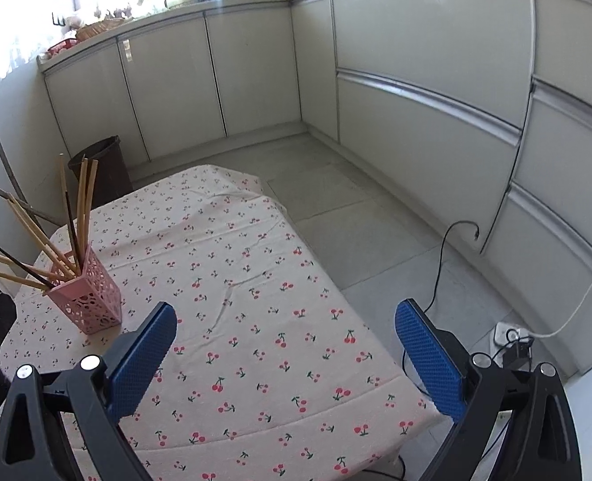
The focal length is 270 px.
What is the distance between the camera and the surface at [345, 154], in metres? 1.121 metres
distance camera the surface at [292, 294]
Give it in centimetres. 33.6 centimetres
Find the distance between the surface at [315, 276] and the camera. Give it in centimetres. 35.4 centimetres
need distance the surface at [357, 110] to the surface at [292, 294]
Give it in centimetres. 77.1 centimetres
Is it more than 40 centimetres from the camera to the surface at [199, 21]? yes
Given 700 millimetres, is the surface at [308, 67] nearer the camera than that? no
